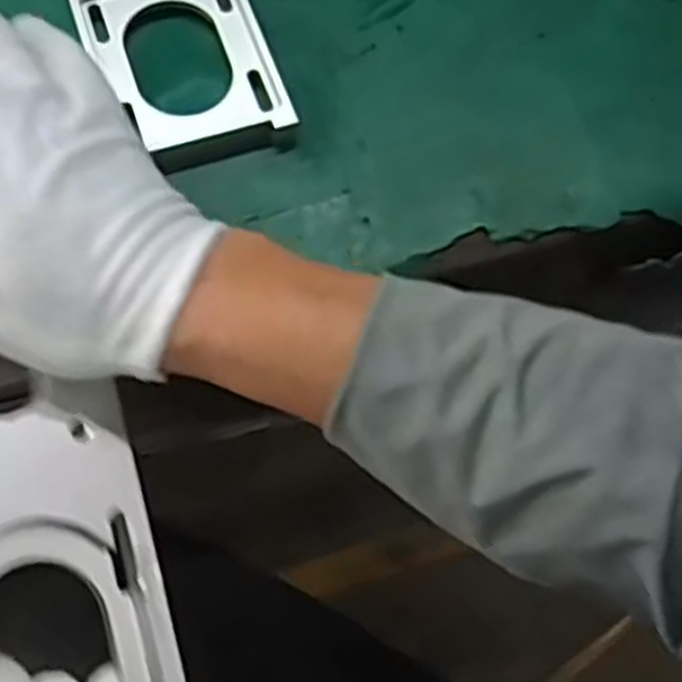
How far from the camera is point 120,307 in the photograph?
281 millimetres

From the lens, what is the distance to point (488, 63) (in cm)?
45.0

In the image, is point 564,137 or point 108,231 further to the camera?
point 564,137

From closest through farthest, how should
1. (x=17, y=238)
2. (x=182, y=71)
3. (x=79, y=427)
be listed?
(x=17, y=238), (x=79, y=427), (x=182, y=71)

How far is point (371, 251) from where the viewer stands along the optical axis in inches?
15.95

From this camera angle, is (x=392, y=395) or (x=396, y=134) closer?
(x=392, y=395)

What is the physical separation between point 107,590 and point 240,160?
20.7 centimetres

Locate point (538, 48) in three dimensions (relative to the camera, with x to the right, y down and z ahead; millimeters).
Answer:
(98, -147, 455)

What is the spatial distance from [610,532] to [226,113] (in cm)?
24.2

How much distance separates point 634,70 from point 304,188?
0.574ft

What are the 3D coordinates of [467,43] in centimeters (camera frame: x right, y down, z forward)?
(6.3, -15.1, 45.3)

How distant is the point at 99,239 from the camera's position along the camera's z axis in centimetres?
28.2

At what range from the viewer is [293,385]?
295mm

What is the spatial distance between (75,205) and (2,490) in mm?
96

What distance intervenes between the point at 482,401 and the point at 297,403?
0.059 m

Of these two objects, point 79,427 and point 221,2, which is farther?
point 221,2

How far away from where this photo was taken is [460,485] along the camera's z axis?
0.994ft

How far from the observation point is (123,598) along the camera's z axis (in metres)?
0.293

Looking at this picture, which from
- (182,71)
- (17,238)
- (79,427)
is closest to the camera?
(17,238)

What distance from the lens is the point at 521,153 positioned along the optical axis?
432mm

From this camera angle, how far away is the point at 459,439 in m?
0.295

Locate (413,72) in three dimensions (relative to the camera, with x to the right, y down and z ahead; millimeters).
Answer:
(35, -134, 442)

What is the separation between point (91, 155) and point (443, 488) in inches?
6.55
